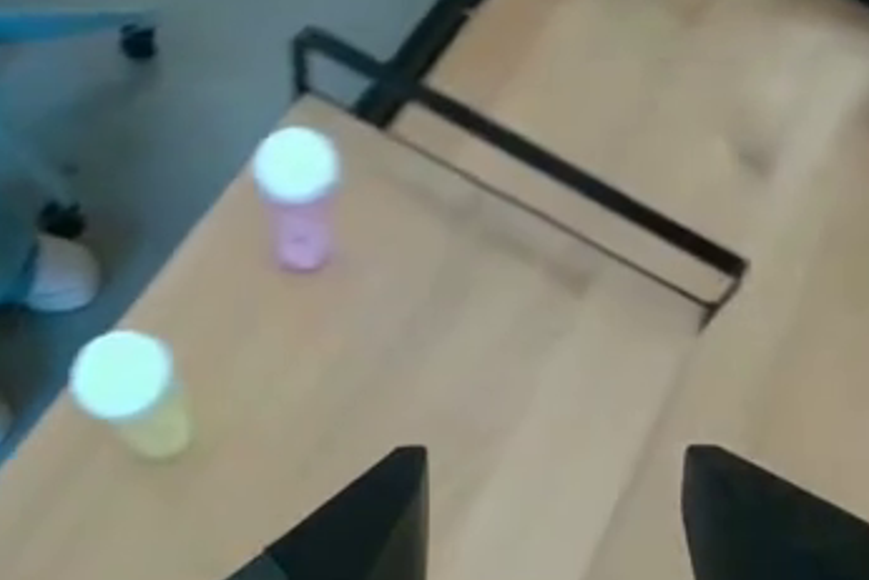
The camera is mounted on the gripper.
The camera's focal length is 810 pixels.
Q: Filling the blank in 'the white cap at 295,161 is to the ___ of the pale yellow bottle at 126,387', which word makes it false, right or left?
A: Left.
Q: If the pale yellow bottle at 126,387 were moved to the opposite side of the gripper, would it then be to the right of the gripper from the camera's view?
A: Yes.
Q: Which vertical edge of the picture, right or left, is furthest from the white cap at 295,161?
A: Right.
